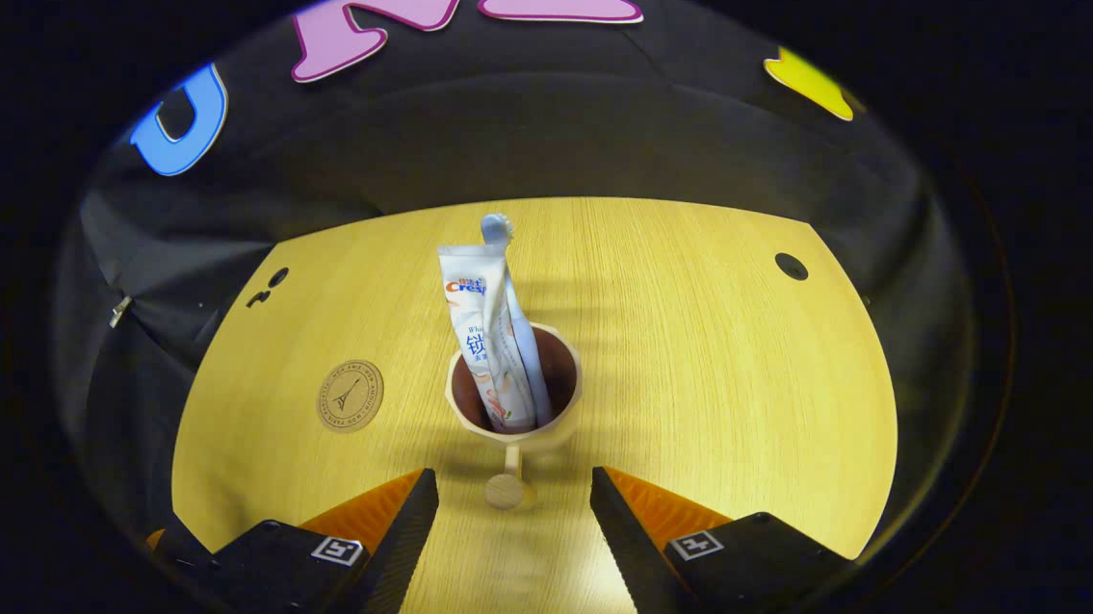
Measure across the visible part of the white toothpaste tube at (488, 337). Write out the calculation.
True size ~ 3.0 cm
Endpoints: (459, 343), (513, 333)
Apparent size = sqrt((513 - 459)**2 + (343 - 333)**2) = 55 px
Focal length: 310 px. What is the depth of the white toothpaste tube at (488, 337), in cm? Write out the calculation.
Distance = focal length * true size / apparent size = 310 * 3.0 / 55 = 16.9 cm
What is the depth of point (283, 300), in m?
0.428
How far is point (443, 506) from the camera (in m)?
0.219
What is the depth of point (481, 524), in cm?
20.6
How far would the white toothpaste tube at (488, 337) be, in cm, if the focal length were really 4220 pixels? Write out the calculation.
Distance = focal length * true size / apparent size = 4220 * 3.0 / 55 = 230.2 cm
